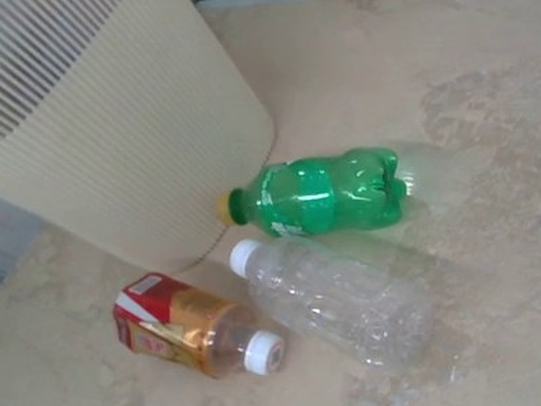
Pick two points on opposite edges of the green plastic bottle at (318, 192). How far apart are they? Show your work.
Physical span: about 15.6 cm
Edge pixels: (219, 202), (404, 185)
Apparent span = sqrt((404 - 219)^2 + (202 - 185)^2) = 186 px
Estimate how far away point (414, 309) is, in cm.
33.3
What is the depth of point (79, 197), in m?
0.405
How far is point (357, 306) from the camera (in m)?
0.329
